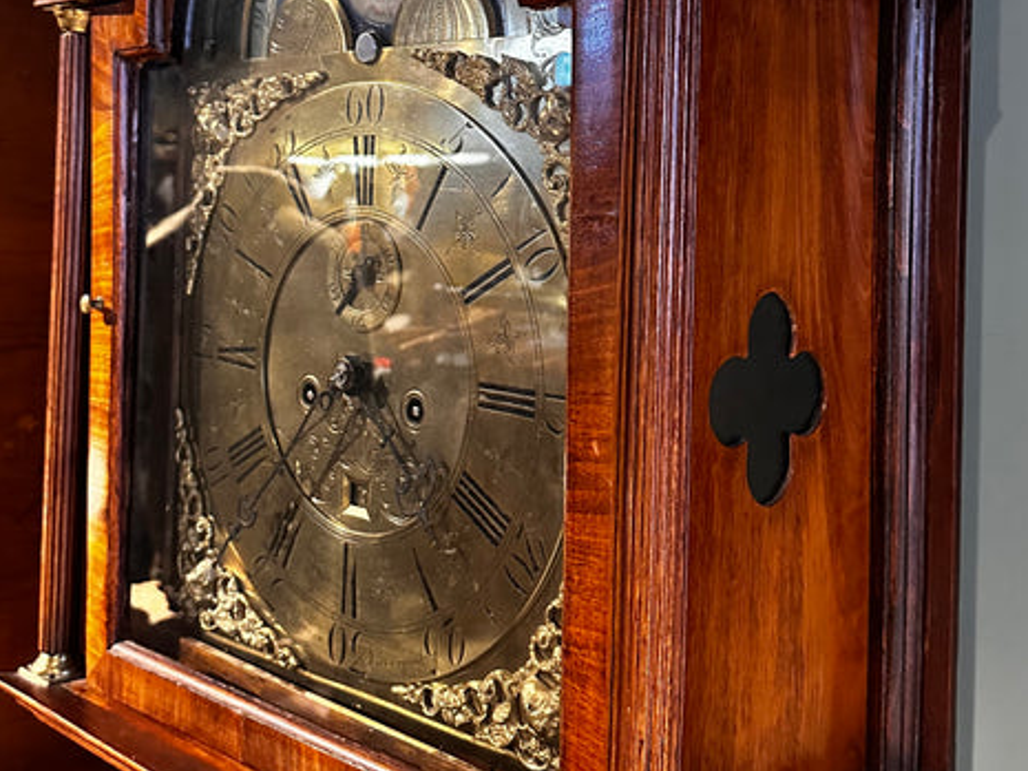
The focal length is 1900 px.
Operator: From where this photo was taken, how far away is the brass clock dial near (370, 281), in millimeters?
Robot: ~924 mm
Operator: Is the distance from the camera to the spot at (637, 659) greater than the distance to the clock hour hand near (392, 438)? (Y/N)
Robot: N
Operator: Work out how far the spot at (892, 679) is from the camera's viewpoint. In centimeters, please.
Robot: ~89.6 cm
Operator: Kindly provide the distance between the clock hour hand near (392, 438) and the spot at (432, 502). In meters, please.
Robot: ~0.040 m
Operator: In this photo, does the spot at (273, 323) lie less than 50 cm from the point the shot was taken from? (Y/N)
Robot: N
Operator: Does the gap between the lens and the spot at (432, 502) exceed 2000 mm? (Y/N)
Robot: N
